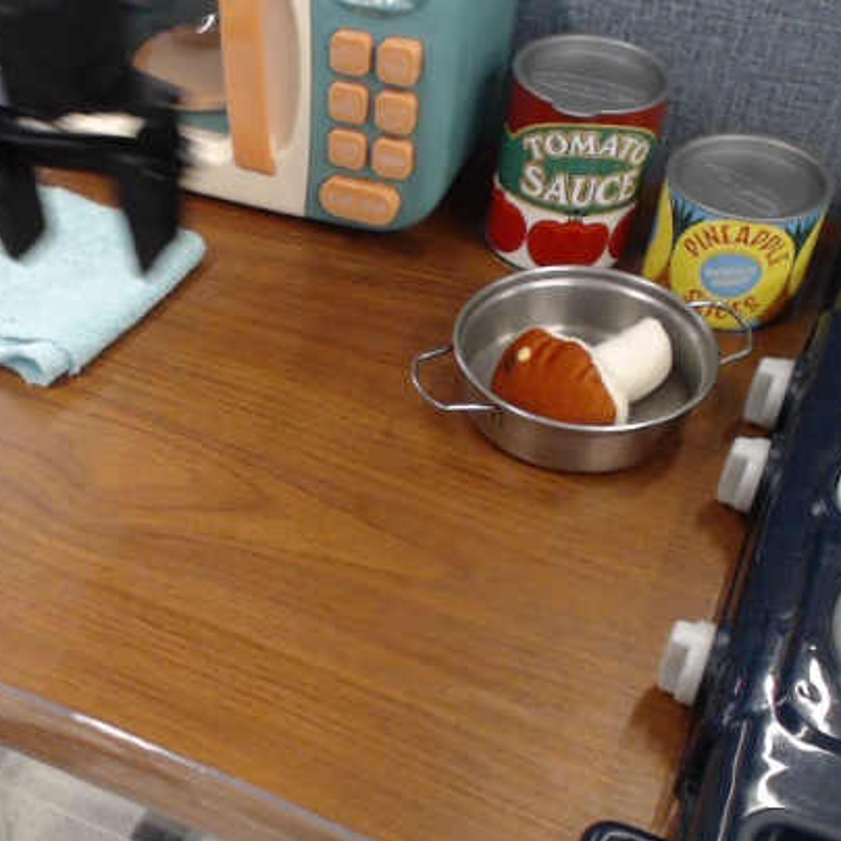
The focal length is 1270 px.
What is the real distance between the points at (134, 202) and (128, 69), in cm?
4.6
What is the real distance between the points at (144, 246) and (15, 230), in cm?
5.8
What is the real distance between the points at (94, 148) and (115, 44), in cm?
3.7
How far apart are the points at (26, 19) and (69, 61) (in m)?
0.02
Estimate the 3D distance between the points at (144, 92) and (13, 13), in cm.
4.8
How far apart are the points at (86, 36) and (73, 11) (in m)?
0.01
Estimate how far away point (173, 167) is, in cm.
43.4
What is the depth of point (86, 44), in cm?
42.5
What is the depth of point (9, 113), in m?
0.47
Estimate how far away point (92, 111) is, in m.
0.42
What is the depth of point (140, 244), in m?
0.45
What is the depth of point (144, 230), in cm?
44.8
